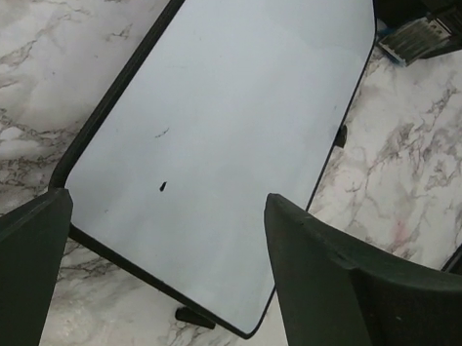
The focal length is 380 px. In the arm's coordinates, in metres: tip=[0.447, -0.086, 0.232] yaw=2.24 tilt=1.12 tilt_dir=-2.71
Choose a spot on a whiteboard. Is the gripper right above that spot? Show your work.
Whiteboard: at (226, 121)
Where the gripper would land: (121, 209)
Gap right in the picture ≈ 0.078 m
Gap up in the picture ≈ 0.062 m
Picture right, in the arm's axes = (cos(yaw), sin(yaw)) = (cos(2.24), sin(2.24)) = (-0.620, 0.784)
Picture up, in the arm's axes = (-sin(yaw), cos(yaw)) = (-0.784, -0.620)
Move = gap right × picture right + gap up × picture up = 0.078 × (-0.620, 0.784) + 0.062 × (-0.784, -0.620) = (-0.097, 0.023) m
Target = tip + move = (0.447, -0.086) + (-0.097, 0.023) = (0.350, -0.063) m
Distance to move = √((-0.097)² + 0.023²) = 0.100 m
Lined up (within 0.02 m)? 0.100 ≥ 0.02, so no
